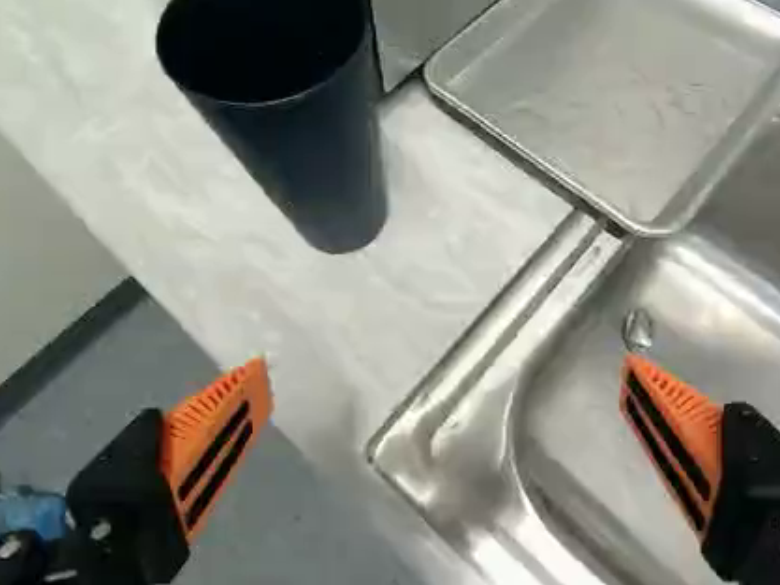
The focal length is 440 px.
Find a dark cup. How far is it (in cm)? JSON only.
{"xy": [264, 40], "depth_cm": 22.6}
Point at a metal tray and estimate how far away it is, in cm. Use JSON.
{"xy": [631, 68], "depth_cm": 38.7}
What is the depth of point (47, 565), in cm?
10.0
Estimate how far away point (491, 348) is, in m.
0.299
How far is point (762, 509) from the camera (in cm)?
10.7
